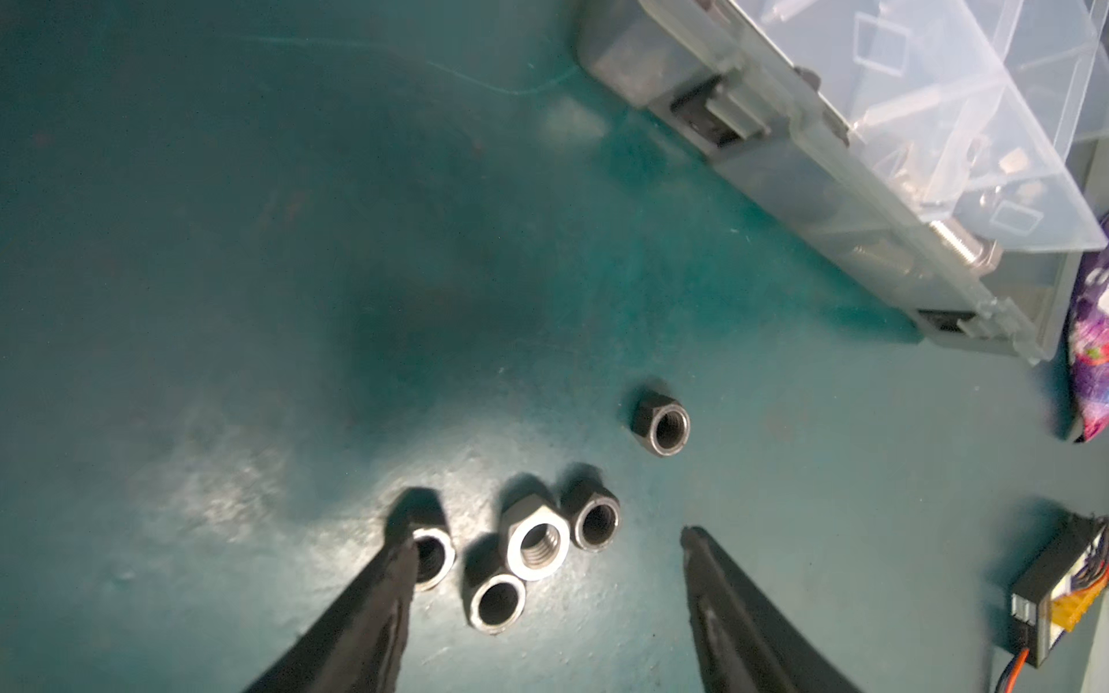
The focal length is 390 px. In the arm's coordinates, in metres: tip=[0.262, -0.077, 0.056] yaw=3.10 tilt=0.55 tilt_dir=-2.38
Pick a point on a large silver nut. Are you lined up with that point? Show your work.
Large silver nut: at (533, 525)
Going straight down, the gripper lands at: (489, 475)
Gap right in the picture ≈ 0.013 m
Gap up in the picture ≈ -0.014 m
Picture right, in the arm's axes = (cos(yaw), sin(yaw)) = (cos(3.10), sin(3.10)) = (-0.999, 0.042)
Picture up, in the arm's axes = (-sin(yaw), cos(yaw)) = (-0.042, -0.999)
Move = gap right × picture right + gap up × picture up = 0.013 × (-0.999, 0.042) + (-0.014) × (-0.042, -0.999) = (-0.012, 0.015) m
Target = tip + move = (0.262, -0.077) + (-0.012, 0.015) = (0.250, -0.062) m
Distance to move = √((-0.012)² + 0.015²) = 0.019 m
Lined up (within 0.02 m)? 0.019 < 0.02, so yes
